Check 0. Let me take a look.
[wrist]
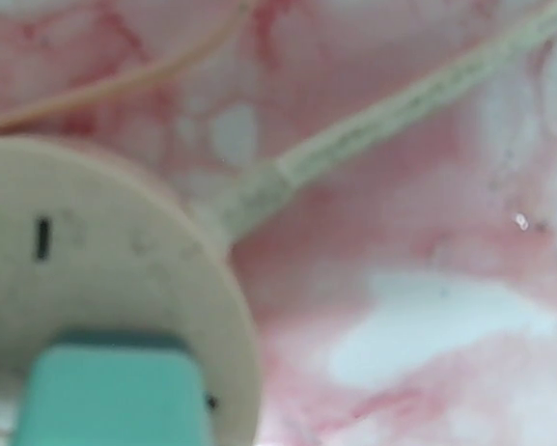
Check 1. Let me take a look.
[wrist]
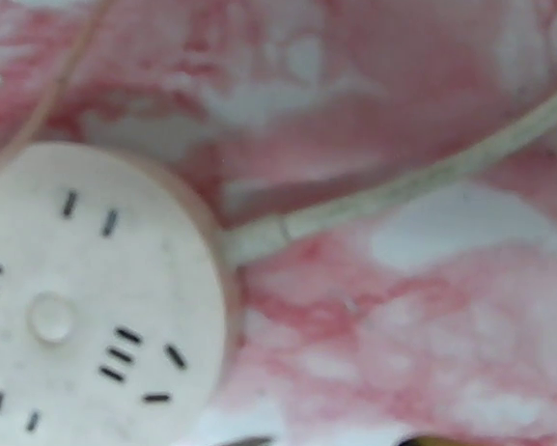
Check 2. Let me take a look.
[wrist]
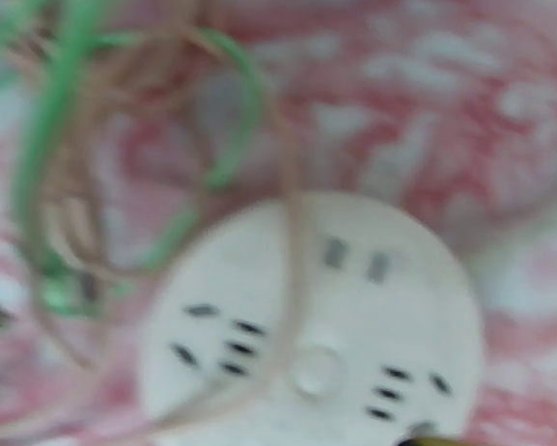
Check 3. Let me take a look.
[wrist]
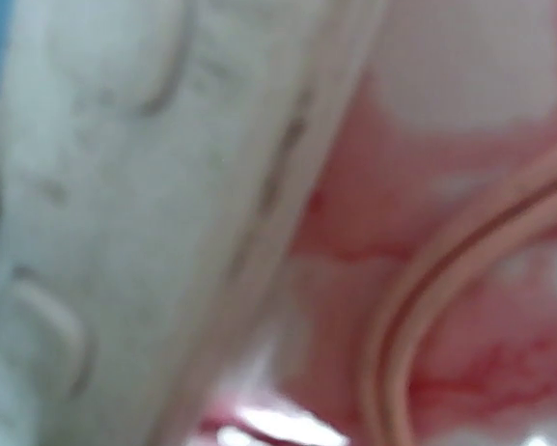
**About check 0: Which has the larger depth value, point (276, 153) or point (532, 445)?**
Point (532, 445).

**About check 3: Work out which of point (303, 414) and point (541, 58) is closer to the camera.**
That's point (541, 58).

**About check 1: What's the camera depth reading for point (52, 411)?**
About 18 centimetres from the camera.

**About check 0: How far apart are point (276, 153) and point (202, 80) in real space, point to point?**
The distance is about 2 centimetres.

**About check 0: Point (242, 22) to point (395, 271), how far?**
7 centimetres

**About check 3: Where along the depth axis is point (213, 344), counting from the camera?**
8 centimetres, roughly.

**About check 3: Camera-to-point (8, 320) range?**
About 8 centimetres.

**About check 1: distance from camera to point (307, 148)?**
Maybe 19 centimetres.

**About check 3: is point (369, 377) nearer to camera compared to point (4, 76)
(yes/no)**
no

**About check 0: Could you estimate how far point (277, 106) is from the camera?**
Around 14 centimetres.

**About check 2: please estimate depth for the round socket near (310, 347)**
I'd estimate 18 centimetres.

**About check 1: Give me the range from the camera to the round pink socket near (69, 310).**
Looks like 17 centimetres.

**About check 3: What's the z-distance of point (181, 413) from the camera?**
8 centimetres or so.

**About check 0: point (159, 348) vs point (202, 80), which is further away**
That's point (202, 80).

